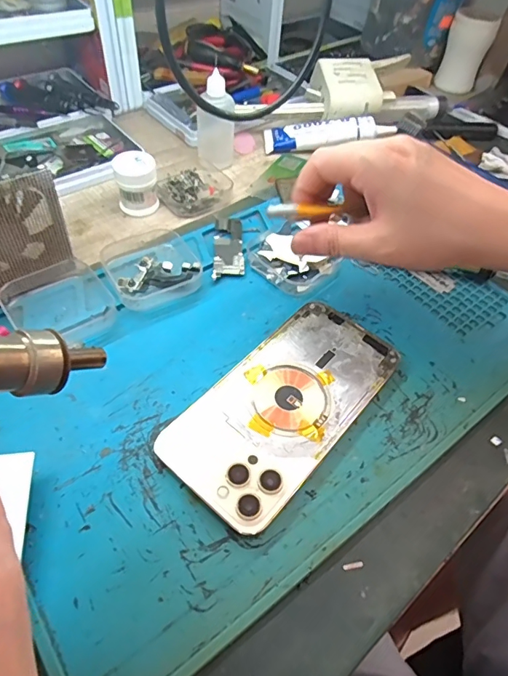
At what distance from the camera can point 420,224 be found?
0.853ft

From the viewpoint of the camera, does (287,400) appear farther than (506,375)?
No

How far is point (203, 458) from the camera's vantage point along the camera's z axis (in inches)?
9.84

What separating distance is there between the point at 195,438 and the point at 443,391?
166 mm

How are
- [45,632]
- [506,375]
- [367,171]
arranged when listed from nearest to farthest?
1. [45,632]
2. [367,171]
3. [506,375]

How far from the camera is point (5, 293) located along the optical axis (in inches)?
11.95

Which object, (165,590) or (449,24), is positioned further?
(449,24)

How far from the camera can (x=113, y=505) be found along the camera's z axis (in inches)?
9.40

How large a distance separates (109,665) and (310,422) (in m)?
0.152

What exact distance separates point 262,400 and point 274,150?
30.3 cm

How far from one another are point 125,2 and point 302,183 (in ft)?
0.966

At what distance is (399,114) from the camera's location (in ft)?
1.604

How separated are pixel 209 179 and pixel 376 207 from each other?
21.3 centimetres

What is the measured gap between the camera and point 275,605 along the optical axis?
0.705ft

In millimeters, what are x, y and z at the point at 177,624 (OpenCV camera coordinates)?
(-35, 132, 208)

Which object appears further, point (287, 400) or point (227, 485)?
point (287, 400)

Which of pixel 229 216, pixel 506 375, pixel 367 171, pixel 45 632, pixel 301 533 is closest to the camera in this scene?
pixel 45 632

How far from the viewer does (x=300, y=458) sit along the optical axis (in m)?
0.254

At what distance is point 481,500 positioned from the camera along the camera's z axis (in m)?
0.256

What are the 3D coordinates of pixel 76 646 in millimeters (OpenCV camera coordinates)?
(-79, 136, 200)

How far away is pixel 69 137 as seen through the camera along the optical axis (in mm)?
461

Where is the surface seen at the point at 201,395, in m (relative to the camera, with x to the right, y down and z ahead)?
(-0.032, 0.035, 0.277)

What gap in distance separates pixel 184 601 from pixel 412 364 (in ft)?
0.663
